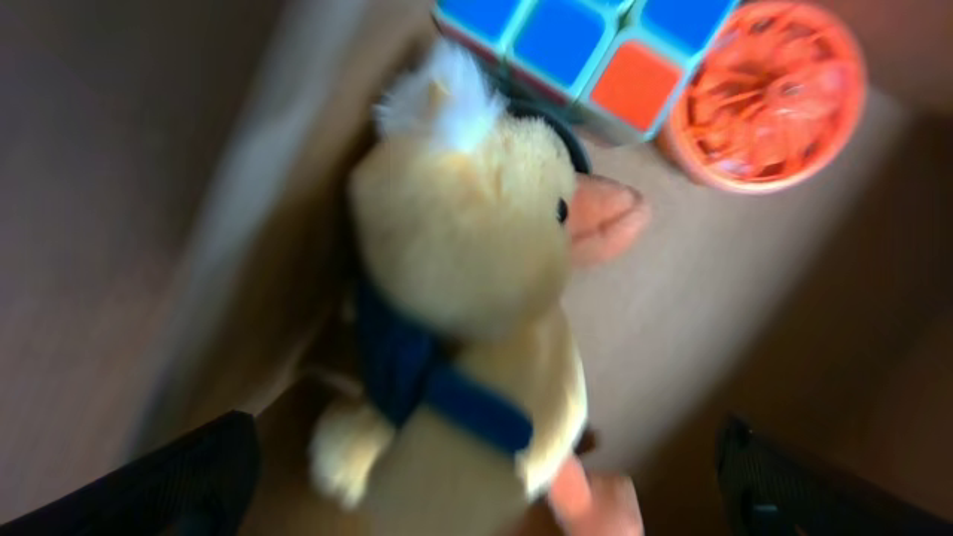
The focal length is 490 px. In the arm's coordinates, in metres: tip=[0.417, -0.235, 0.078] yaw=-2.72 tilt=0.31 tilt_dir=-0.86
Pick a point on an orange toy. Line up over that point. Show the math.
Orange toy: at (769, 109)
Going straight down, the gripper lands at: (477, 428)
Offset right in the picture ~ 0.078 m
Offset up in the picture ~ 0.073 m
Picture right, in the arm's axes = (cos(yaw), sin(yaw)) = (cos(-2.72), sin(-2.72)) = (-0.912, -0.409)
Picture up, in the arm's axes = (-sin(yaw), cos(yaw)) = (0.409, -0.912)
Move = offset right * picture right + offset up * picture up = 0.078 * (-0.912, -0.409) + 0.073 * (0.409, -0.912) = (-0.041, -0.098) m
New position = tip + move = (0.417, -0.235) + (-0.041, -0.098) = (0.376, -0.333) m
Distance to move = sqrt((-0.041)**2 + (-0.098)**2) = 0.106 m
Lined up before the move (within 0.02 m)? 0.106 >= 0.02, so no
